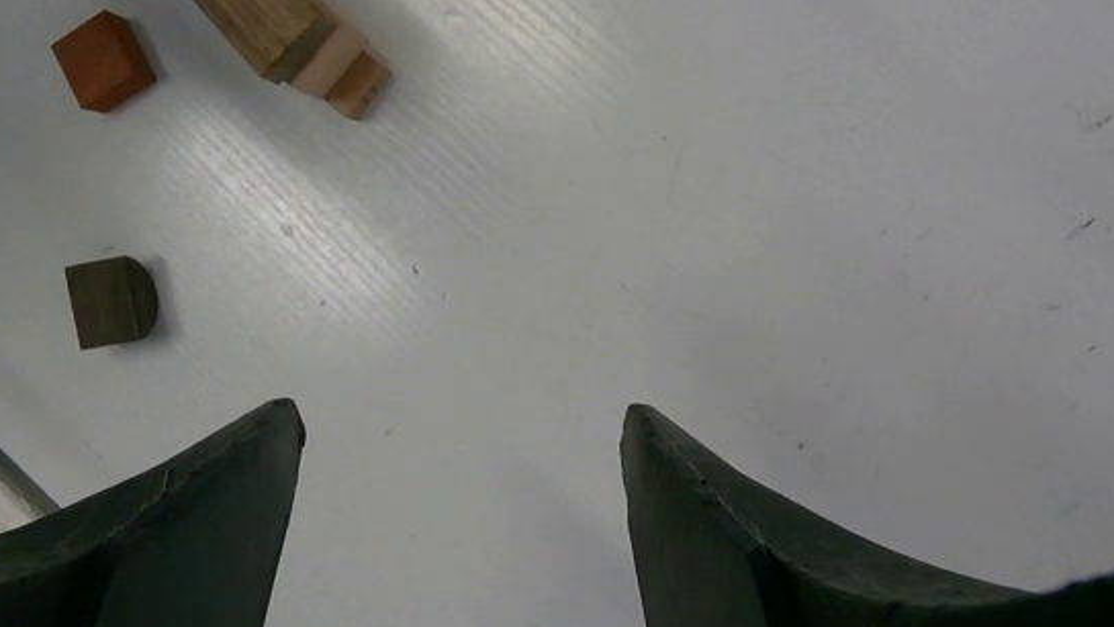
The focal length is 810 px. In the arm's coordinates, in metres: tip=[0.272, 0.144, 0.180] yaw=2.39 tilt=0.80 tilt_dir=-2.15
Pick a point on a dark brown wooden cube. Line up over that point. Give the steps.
Dark brown wooden cube: pixel (113, 293)
Spot straight below the gripper: (555, 328)
Offset right in the image: about -0.180 m
Offset up in the image: about 0.014 m
Image right, in the arm's axes = (cos(yaw), sin(yaw)) = (cos(2.39), sin(2.39)) = (-0.731, 0.683)
Image up, in the arm's axes = (-sin(yaw), cos(yaw)) = (-0.683, -0.731)
Move = offset right * image right + offset up * image up = -0.180 * (-0.731, 0.683) + 0.014 * (-0.683, -0.731) = (0.122, -0.133) m
Goal = tip + move = (0.272, 0.144) + (0.122, -0.133) = (0.394, 0.011) m
Length of the move = sqrt(0.122^2 + (-0.133)^2) = 0.180 m
Lined up already (within 0.02 m)? 0.180 >= 0.02, so no
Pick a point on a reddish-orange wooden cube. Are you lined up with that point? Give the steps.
Reddish-orange wooden cube: pixel (105, 60)
Spot straight below the gripper: (555, 328)
Offset right in the image: about -0.180 m
Offset up in the image: about 0.108 m
Image right, in the arm's axes = (cos(yaw), sin(yaw)) = (cos(2.39), sin(2.39)) = (-0.731, 0.683)
Image up, in the arm's axes = (-sin(yaw), cos(yaw)) = (-0.683, -0.731)
Move = offset right * image right + offset up * image up = -0.180 * (-0.731, 0.683) + 0.108 * (-0.683, -0.731) = (0.058, -0.202) m
Goal = tip + move = (0.272, 0.144) + (0.058, -0.202) = (0.330, -0.058) m
Length of the move = sqrt(0.058^2 + (-0.202)^2) = 0.210 m
Lined up (within 0.02 m)? 0.210 >= 0.02, so no
